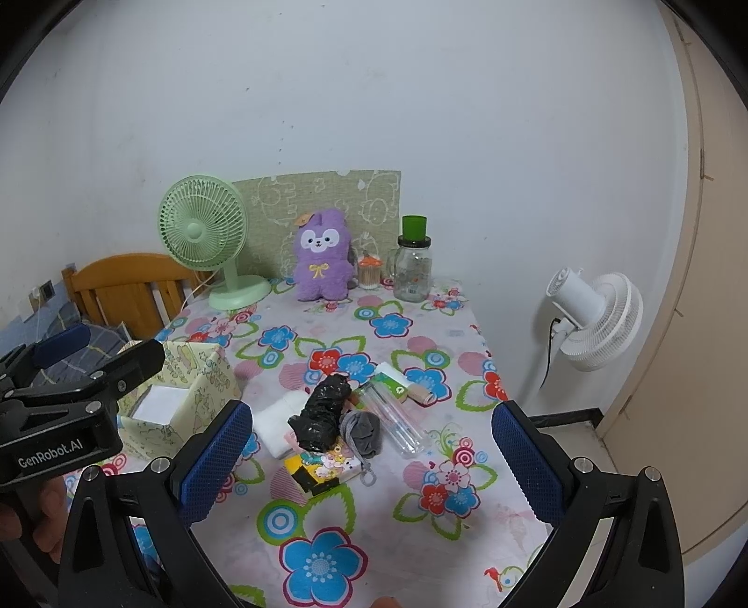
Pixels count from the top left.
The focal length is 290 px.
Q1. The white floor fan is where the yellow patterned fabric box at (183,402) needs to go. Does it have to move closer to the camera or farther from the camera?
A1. farther

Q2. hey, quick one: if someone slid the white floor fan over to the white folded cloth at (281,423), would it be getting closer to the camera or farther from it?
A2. closer

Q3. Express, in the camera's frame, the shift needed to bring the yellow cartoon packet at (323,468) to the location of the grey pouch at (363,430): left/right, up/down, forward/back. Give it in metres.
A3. 0.04 right; 0.04 up; 0.02 forward

